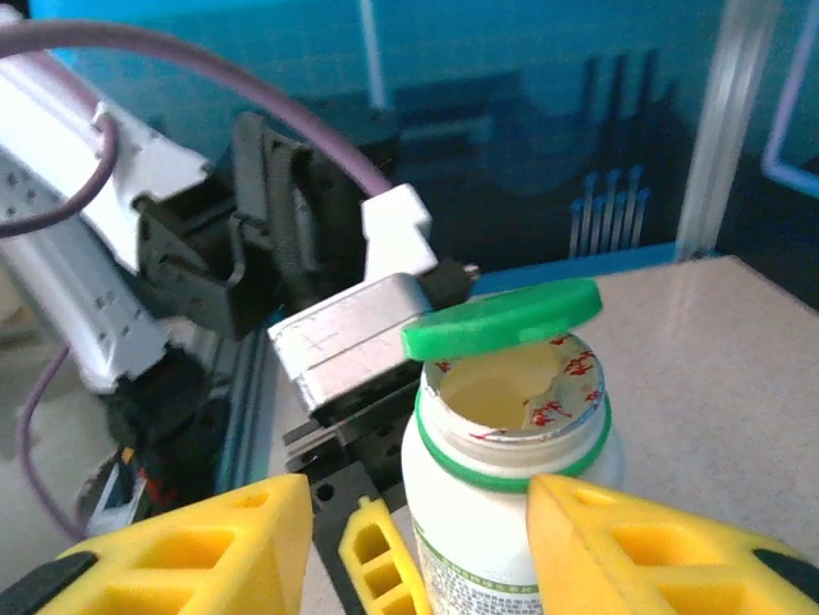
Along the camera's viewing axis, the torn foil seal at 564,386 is 9.9 centimeters out.
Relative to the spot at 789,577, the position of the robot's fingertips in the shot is higher.
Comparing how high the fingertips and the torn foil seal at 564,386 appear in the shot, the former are lower.
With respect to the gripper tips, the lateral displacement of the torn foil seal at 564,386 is 2.9 centimeters to the right.
